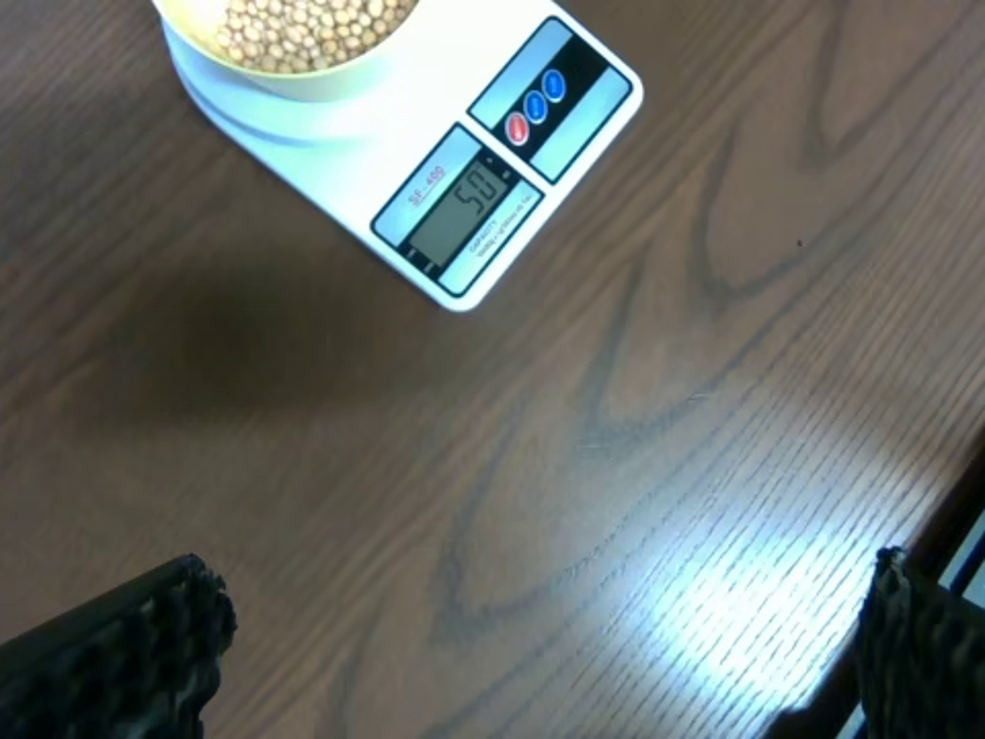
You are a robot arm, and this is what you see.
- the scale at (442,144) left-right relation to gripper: left
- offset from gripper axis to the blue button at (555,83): right 0.003 metres / up 0.055 metres
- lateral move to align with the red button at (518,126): left 0.015 metres
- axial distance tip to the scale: 0.265 metres
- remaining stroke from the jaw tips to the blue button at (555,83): 0.288 metres
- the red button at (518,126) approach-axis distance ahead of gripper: 0.275 metres
